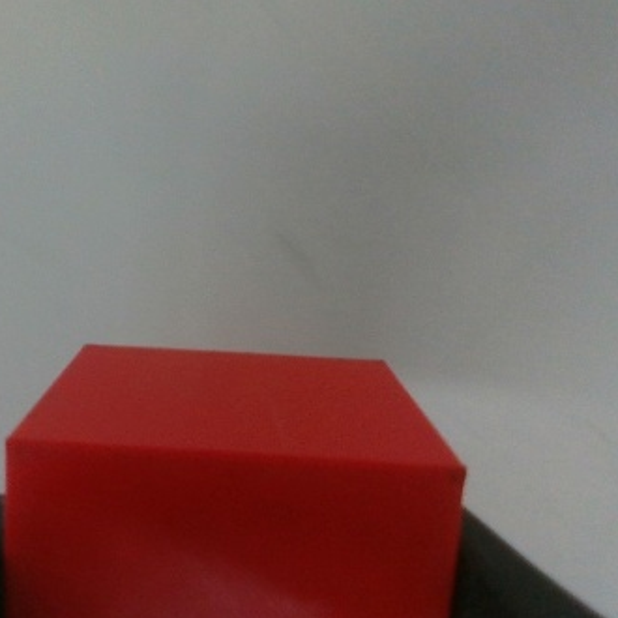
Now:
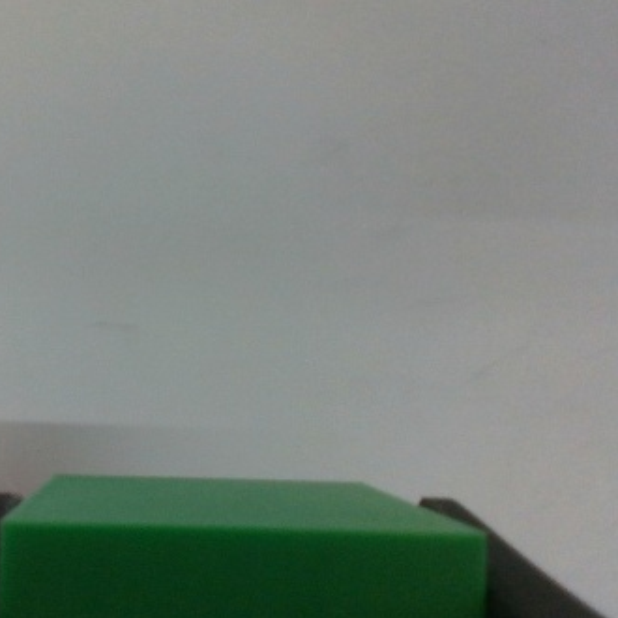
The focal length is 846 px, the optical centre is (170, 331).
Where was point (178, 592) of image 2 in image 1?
moved
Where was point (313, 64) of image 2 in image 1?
out of view
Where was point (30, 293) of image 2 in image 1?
out of view
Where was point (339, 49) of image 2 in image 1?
out of view
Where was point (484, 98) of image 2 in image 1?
out of view
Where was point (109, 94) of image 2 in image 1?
out of view
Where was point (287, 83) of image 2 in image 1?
out of view
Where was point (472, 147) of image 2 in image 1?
out of view
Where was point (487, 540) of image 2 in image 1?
on the gripper
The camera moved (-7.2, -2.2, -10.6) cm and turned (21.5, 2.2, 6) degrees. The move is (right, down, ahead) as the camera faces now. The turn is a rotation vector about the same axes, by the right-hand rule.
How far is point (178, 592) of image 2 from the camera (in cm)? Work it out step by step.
Match in image 1: it moved, so can't triangulate
Depth ~ 9.4 cm
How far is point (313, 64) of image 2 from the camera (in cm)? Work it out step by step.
Match in image 1: out of view, so can't triangulate
Depth ~ 33.0 cm
